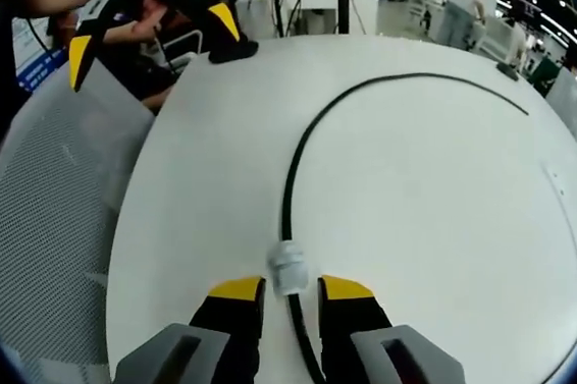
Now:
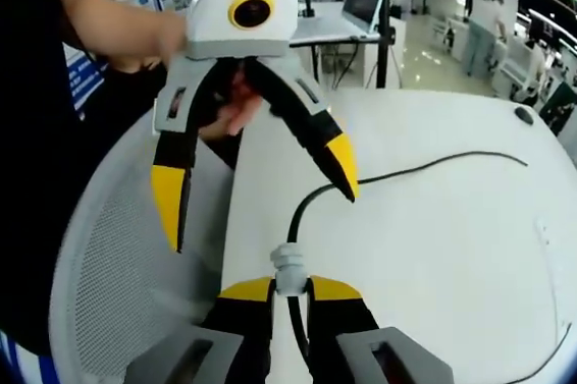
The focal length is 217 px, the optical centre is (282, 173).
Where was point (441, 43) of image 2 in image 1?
[418, 25]
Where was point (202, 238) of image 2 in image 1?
[112, 188]
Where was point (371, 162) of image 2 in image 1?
[319, 88]
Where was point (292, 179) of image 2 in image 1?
[216, 112]
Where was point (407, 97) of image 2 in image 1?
[369, 41]
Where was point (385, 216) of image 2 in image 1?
[337, 141]
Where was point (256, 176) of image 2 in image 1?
[178, 115]
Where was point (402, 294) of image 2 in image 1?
[373, 255]
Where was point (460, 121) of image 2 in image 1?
[434, 63]
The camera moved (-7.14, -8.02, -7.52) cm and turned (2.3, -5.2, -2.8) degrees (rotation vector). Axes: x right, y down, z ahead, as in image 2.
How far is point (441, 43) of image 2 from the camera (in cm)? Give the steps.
In image 1: (418, 25)
Lens distortion: too large to triangulate
Estimated depth ≈ 276.5 cm
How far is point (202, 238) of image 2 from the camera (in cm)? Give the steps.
In image 1: (112, 188)
Lens distortion: too large to triangulate
Estimated depth ≈ 29.7 cm
